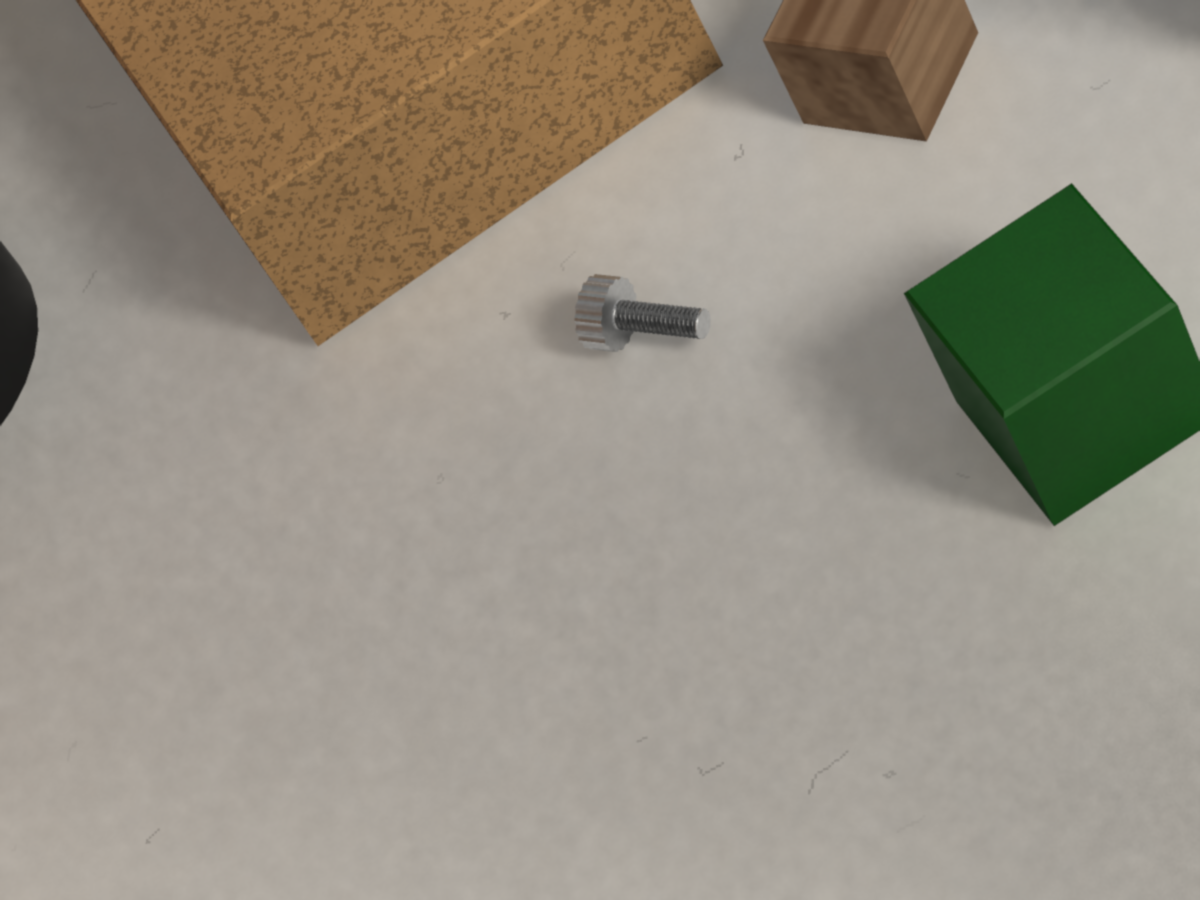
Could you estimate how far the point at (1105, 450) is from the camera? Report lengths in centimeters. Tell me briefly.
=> It's 67.6cm away.
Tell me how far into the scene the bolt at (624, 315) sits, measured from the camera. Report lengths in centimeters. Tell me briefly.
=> That's 73.5cm.
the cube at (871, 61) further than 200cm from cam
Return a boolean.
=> False
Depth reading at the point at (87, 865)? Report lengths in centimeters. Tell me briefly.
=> 71.7cm from the camera.
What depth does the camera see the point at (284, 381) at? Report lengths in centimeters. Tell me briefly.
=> Approximately 76.8cm.
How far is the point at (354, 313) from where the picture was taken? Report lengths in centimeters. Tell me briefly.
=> About 76.8cm from the camera.
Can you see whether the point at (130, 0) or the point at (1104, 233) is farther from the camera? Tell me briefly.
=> the point at (130, 0)
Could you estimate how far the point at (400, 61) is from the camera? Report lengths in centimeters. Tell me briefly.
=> 74.5cm, roughly.
